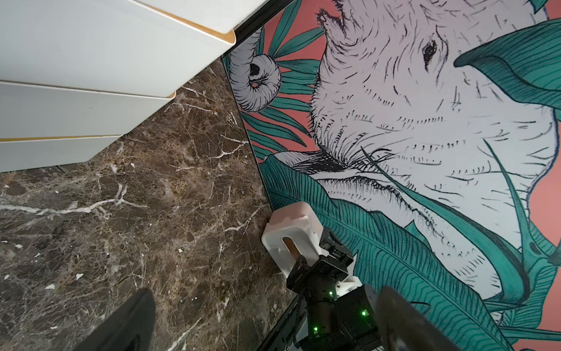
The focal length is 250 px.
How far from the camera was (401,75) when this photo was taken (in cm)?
57.8

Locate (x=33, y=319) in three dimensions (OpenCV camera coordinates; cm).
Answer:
(-26.1, 14.2, 24.9)

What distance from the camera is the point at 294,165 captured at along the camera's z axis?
0.726 meters

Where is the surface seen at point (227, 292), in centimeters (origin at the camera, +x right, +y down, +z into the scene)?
(-10.4, 20.8, 47.8)

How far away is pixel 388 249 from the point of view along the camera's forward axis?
644 mm

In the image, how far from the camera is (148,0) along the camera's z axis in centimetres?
12.5

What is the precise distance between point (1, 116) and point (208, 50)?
162 mm

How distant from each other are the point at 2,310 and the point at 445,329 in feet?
2.565

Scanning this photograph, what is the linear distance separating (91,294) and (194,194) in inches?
8.62

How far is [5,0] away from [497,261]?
76.2cm

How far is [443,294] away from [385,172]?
11.23 inches

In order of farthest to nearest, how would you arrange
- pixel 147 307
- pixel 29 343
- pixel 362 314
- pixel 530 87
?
pixel 530 87, pixel 362 314, pixel 29 343, pixel 147 307

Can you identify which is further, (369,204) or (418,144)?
(369,204)

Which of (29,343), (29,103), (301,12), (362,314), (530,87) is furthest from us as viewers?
(301,12)

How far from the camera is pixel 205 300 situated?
17.02 inches

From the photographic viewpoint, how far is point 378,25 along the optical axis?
58.7 centimetres

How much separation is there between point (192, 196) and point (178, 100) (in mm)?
203

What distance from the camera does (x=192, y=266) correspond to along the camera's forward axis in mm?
428

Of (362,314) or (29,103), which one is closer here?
(29,103)

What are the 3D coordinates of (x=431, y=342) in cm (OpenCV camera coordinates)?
(4.0, 4.2, 7.3)

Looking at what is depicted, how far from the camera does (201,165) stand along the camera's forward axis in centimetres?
51.9

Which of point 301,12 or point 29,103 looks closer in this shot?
point 29,103

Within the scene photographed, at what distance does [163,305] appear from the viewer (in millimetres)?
369
